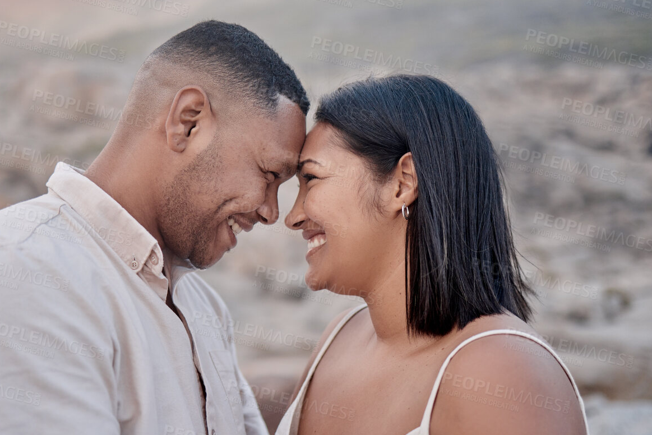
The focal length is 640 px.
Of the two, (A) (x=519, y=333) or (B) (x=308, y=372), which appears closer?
(A) (x=519, y=333)

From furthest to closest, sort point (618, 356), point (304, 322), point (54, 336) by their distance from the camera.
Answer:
point (304, 322) → point (618, 356) → point (54, 336)

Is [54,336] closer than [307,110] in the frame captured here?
Yes

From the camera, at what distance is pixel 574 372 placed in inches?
215

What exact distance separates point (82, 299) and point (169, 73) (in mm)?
881

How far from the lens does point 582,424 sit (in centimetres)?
178

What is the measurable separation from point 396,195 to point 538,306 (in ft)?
16.4

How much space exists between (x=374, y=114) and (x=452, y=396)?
94 cm

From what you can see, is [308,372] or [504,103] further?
[504,103]

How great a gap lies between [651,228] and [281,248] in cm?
443

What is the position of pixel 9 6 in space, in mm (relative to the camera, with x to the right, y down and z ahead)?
(-4511, -3007, 8926)

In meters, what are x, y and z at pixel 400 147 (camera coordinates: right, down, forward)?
(0.24, -0.23, 2.14)

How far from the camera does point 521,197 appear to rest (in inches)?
331

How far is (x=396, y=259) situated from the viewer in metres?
2.19

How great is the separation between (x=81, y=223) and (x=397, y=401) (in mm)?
1107

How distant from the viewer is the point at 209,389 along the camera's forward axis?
2.02m

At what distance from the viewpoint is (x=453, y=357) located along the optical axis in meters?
1.85

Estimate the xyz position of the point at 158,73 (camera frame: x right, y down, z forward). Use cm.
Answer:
(-57, -49, 217)

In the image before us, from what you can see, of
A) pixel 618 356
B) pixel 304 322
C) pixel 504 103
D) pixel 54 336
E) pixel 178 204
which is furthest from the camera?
pixel 504 103

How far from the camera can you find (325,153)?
223 cm

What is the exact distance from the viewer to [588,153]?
8.59 m

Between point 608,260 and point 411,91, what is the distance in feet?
20.3

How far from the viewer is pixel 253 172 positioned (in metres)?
2.20
